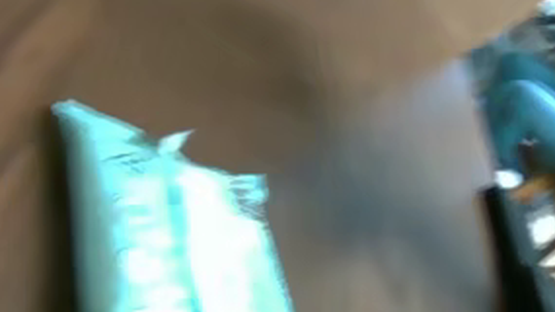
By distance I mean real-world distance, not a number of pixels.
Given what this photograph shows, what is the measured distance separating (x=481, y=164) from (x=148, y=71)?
482 mm

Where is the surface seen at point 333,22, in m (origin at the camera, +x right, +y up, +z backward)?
(0.045, 0.104, -0.497)

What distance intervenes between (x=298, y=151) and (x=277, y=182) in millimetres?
39

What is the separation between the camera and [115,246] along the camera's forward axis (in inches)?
7.04

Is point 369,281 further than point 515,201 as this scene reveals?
No

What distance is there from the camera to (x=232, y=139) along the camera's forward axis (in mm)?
294

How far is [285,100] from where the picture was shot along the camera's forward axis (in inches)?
14.10

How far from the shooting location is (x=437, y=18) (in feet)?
2.851

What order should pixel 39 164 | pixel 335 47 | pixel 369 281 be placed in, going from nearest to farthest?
1. pixel 39 164
2. pixel 369 281
3. pixel 335 47

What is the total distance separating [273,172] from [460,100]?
484 millimetres

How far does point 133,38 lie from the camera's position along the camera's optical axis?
0.273 meters

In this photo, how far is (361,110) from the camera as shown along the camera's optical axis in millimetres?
451

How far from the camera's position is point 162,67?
0.915 feet

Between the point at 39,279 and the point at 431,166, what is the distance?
0.392 meters

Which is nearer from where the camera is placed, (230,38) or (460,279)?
(230,38)

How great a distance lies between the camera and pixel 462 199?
1.784 feet

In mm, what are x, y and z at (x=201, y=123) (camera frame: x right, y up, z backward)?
(-33, 14, -280)

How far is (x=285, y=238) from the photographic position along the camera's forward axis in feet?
0.940

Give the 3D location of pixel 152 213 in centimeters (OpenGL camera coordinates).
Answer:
(-3.7, -1.7, -19.3)

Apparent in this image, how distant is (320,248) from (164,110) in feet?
0.337

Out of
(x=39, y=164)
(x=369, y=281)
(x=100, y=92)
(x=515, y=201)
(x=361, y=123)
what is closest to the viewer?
(x=39, y=164)

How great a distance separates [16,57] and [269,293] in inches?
4.47

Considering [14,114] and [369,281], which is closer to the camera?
[14,114]
